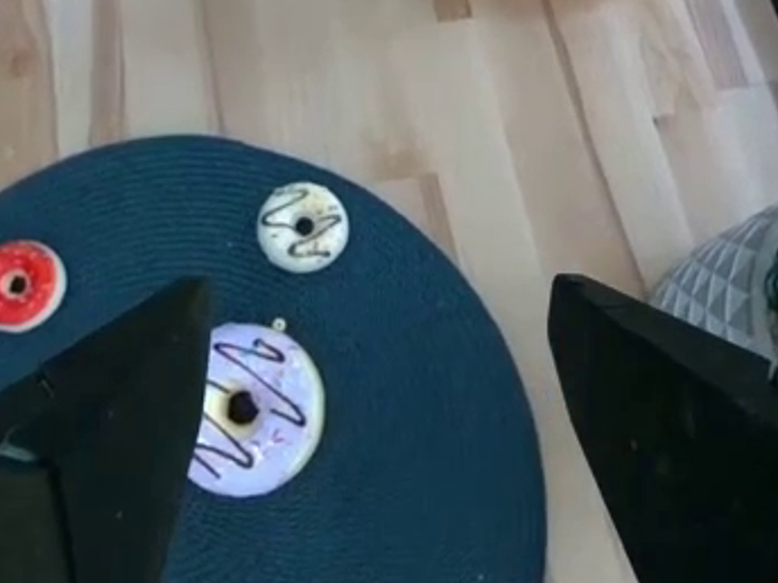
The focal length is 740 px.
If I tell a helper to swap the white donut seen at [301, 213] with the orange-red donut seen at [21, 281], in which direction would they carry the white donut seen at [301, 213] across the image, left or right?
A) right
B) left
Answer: B) left
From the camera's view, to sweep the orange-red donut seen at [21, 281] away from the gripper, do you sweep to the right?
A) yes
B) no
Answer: B) no
